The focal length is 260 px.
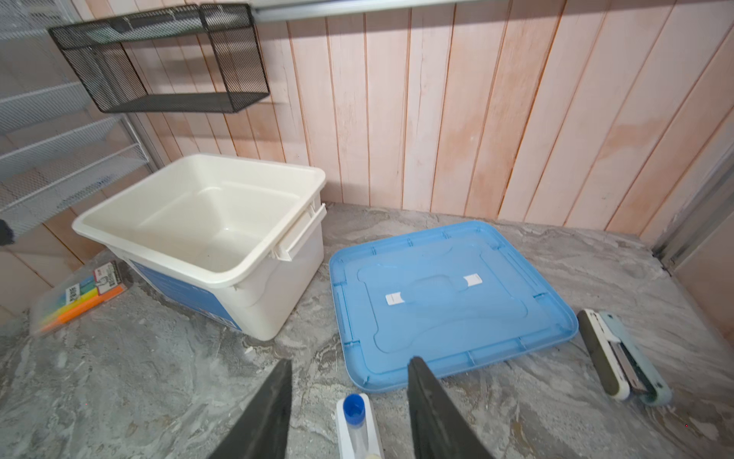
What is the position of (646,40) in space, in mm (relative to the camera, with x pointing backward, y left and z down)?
(-345, -402, -231)

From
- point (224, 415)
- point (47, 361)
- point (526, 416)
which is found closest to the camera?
point (526, 416)

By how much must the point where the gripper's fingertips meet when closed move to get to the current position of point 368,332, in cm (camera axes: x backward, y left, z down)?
(-29.1, -3.0, 10.2)

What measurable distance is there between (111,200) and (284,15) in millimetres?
395

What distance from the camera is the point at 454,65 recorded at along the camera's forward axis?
16.73 inches

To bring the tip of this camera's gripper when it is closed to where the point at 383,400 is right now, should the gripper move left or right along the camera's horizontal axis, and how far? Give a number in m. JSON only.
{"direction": "right", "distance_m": 0.045}

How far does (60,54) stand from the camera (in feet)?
1.726

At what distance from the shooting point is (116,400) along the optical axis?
1.165ft

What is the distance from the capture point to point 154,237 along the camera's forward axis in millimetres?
469

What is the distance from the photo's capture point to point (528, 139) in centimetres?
45.2

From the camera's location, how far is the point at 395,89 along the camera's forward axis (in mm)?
471

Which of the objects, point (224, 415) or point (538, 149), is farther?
point (538, 149)

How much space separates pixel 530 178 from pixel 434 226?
0.644 ft

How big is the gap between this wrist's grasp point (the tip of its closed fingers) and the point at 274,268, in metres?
0.264

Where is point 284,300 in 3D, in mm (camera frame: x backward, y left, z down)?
(-387, 98, 107)

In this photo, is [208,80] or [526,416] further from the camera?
[208,80]

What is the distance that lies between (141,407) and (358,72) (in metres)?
0.592

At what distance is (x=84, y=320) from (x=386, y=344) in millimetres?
534

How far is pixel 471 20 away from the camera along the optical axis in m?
0.387

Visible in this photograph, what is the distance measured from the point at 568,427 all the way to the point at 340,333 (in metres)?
0.283

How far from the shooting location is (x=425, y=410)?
80mm

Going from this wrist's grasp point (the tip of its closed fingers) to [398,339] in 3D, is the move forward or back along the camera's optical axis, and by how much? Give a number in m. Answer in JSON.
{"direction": "forward", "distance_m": 0.279}

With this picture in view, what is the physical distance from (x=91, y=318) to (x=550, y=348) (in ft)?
2.455

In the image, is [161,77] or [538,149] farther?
[161,77]

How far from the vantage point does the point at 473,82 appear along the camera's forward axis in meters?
0.430

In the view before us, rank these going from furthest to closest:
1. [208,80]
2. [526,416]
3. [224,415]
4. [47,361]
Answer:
[208,80] → [47,361] → [224,415] → [526,416]

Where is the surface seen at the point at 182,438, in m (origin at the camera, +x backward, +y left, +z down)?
(-0.315, 0.204, 0.248)
